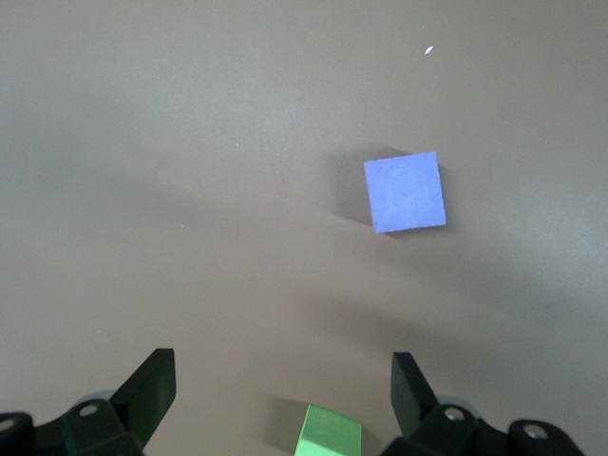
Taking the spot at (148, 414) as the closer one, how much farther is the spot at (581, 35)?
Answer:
200 millimeters
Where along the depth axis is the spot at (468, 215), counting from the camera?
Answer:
359 millimeters
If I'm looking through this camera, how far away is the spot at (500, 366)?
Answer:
372 millimeters
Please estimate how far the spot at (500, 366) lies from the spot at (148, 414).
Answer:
359 millimeters
